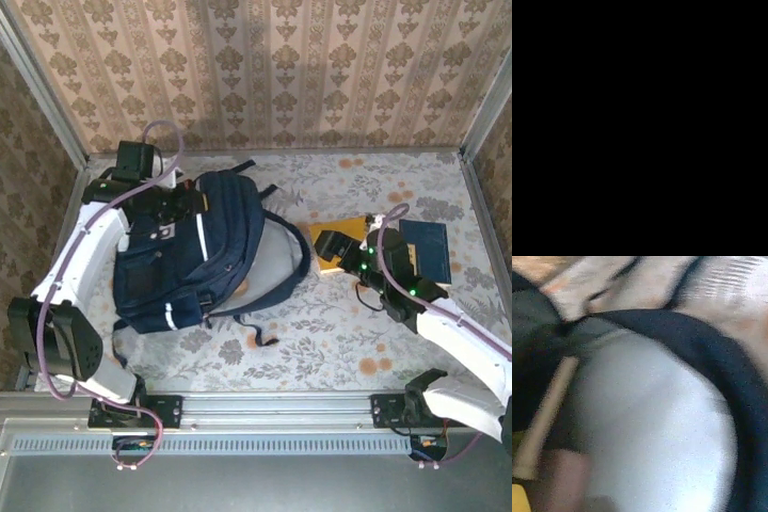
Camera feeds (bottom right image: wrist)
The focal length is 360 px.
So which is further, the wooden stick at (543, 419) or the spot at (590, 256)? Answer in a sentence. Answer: Comparing how far the wooden stick at (543, 419) and the spot at (590, 256) are from the camera, the farther is the spot at (590, 256).
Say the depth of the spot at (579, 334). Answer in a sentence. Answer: Measured from the camera, the spot at (579, 334) is 0.321 m away.
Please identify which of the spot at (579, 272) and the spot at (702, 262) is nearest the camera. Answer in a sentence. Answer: Of the spot at (579, 272) and the spot at (702, 262), the lower depth value goes to the spot at (702, 262).
